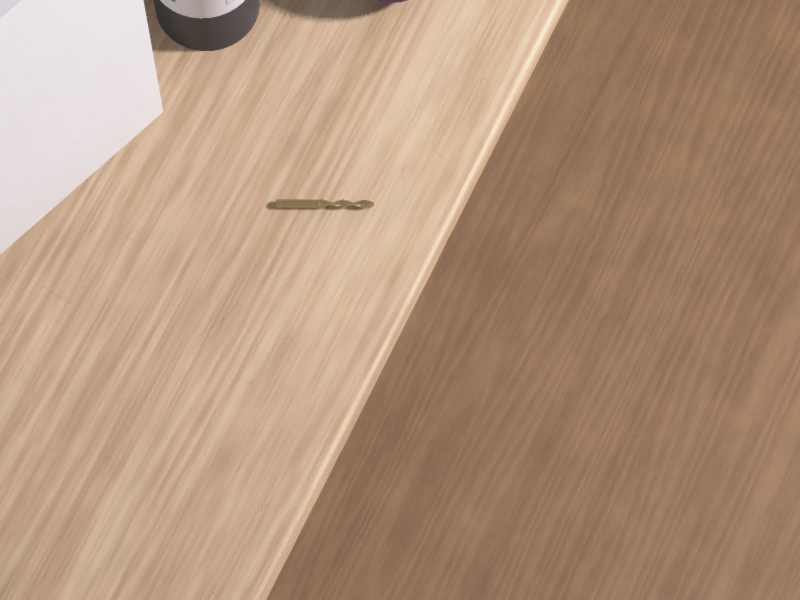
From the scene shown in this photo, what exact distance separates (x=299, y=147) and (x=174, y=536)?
0.233m

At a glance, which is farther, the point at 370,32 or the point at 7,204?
the point at 370,32

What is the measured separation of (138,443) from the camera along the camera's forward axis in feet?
4.091

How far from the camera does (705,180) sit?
223.0cm

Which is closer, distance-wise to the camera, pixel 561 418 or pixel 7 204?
pixel 7 204

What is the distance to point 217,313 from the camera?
4.180 feet

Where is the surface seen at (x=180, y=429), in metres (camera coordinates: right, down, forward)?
(-0.117, 0.069, 1.250)

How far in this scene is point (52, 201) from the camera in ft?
4.223

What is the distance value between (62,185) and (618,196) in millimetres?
1020

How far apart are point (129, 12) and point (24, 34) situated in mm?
85

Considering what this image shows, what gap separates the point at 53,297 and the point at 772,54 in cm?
117.0

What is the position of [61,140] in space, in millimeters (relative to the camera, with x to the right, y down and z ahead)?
(-179, -84, 1239)

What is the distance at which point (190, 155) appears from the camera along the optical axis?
1.307 metres

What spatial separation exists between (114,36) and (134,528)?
0.257m

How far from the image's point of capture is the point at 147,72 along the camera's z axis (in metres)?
1.262

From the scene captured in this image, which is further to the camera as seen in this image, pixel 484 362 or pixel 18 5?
pixel 484 362

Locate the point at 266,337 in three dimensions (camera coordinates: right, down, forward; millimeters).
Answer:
(-72, 20, 1270)

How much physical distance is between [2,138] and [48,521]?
0.670 feet

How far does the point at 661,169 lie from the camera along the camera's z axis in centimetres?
223.4

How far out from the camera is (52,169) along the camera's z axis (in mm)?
1257

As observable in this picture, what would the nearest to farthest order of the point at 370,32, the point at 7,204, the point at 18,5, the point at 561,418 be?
1. the point at 18,5
2. the point at 7,204
3. the point at 370,32
4. the point at 561,418

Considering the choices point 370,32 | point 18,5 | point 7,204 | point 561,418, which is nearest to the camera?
point 18,5

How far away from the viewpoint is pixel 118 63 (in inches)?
48.23
